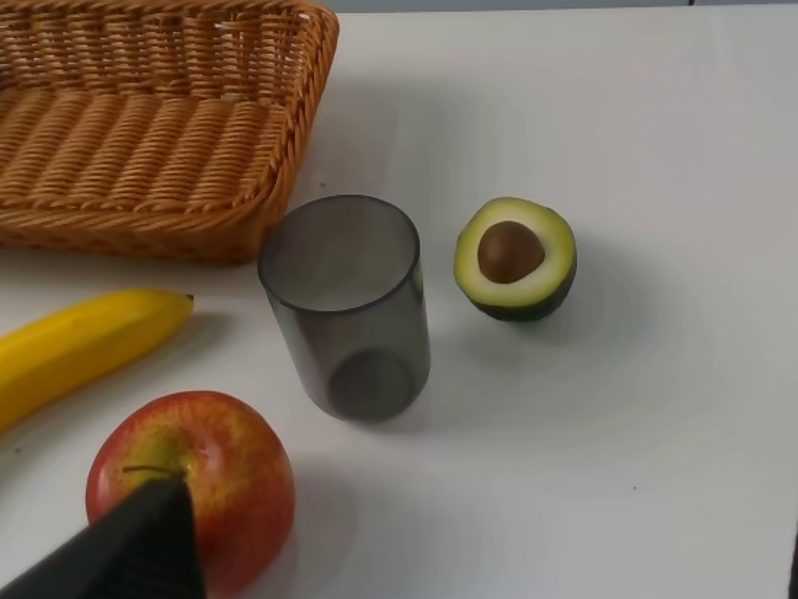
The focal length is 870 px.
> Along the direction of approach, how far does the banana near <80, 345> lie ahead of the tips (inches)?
11.4 inches.
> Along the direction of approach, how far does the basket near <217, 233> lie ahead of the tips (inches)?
13.6 inches.
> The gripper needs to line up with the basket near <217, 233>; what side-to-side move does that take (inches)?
5.3 inches to the left.
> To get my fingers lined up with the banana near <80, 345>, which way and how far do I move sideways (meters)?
0.191 meters to the left.
